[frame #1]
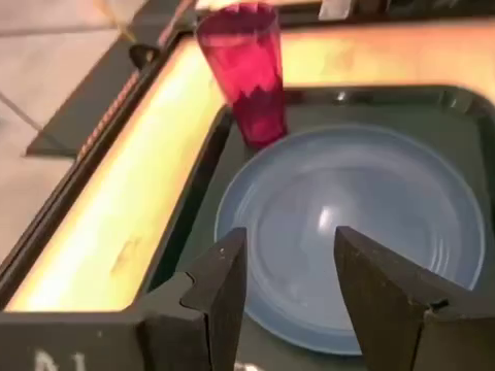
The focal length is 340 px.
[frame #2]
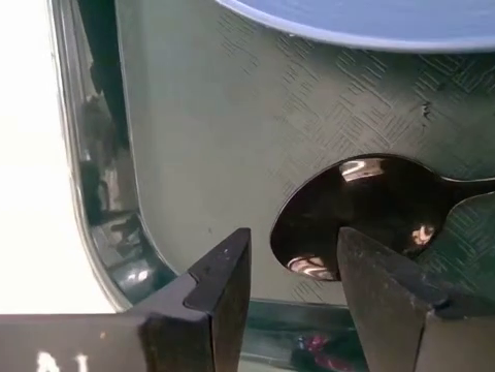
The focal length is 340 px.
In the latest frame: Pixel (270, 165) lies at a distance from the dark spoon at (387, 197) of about 0.05m.
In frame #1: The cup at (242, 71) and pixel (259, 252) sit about 0.20m from each other.
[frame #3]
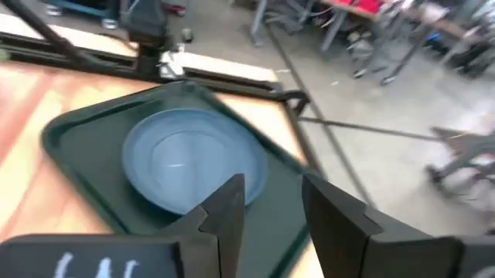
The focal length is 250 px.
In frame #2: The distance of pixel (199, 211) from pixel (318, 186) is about 0.06m.
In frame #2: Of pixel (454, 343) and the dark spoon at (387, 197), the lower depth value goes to pixel (454, 343).
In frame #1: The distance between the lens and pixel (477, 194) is 0.35m.
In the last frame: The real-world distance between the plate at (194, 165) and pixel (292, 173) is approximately 0.20m.
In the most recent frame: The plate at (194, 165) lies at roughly 0.45m from the camera.
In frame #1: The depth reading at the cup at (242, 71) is 0.36m.
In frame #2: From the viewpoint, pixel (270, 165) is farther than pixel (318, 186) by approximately 0.02m.
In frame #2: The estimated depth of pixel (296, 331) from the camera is 0.14m.
